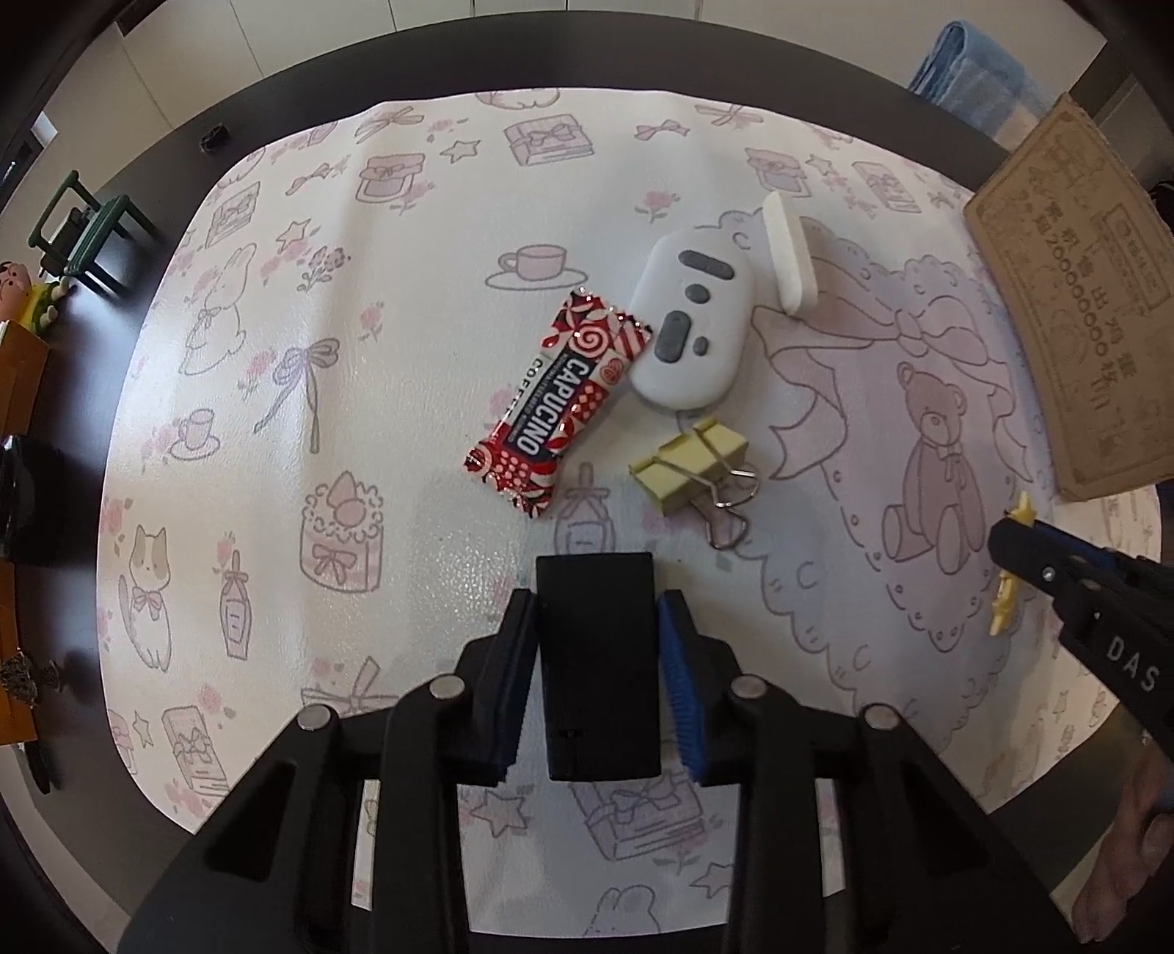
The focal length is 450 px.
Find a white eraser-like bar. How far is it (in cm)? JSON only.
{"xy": [784, 230], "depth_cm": 14.5}
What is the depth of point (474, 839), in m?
0.11
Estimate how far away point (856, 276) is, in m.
0.16
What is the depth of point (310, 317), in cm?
14.1
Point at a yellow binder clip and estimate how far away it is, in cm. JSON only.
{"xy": [703, 459], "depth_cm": 12.5}
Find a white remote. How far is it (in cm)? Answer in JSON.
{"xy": [695, 293], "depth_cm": 13.2}
